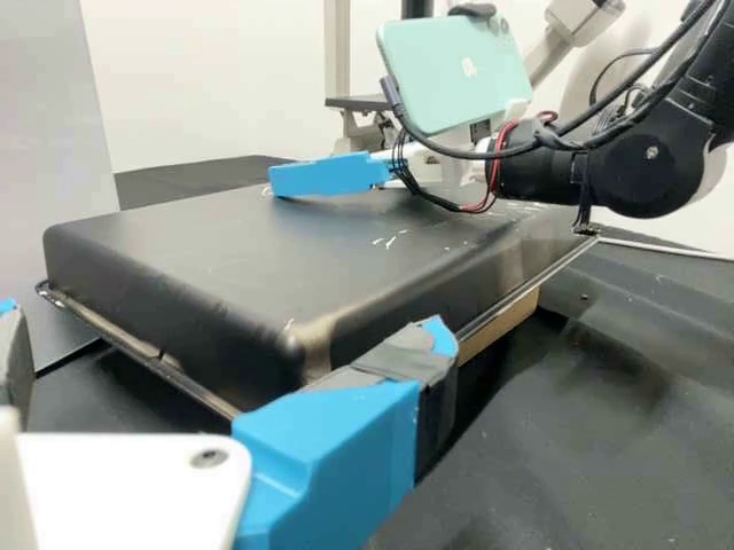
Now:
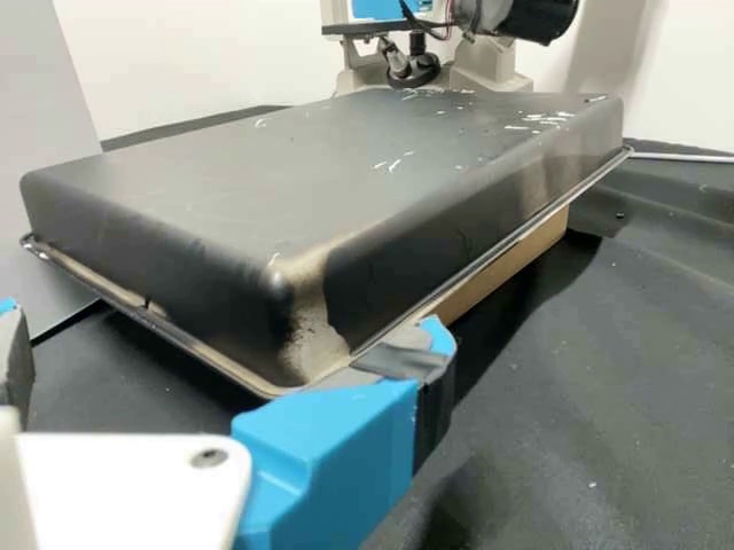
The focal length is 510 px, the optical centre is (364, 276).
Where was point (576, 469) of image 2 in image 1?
[536, 533]
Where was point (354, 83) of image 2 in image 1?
[351, 150]
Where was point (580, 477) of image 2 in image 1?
[538, 541]
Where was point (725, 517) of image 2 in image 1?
out of view
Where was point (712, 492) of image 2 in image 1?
out of view
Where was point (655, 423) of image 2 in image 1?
[607, 495]
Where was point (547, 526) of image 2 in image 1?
out of view
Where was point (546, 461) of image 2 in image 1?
[510, 524]
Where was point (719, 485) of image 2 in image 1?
out of view
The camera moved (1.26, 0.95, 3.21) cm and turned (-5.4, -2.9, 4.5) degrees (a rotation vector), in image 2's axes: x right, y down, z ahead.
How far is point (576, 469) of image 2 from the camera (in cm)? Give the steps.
In image 1: (536, 533)
Lens distortion: small
Corrected for the turn = (536, 533) rotated by (5.4, 2.9, -4.5) degrees = (575, 465)
Disparity in y = 465 - 469 = -4 px, too small to triangulate
Estimated depth ~ 22.7 cm
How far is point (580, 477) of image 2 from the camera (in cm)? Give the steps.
In image 1: (538, 541)
Lens distortion: small
Corrected for the turn = (538, 541) rotated by (5.4, 2.9, -4.5) degrees = (577, 472)
Disparity in y = 472 - 477 = -5 px, too small to triangulate
Estimated depth ~ 22.4 cm
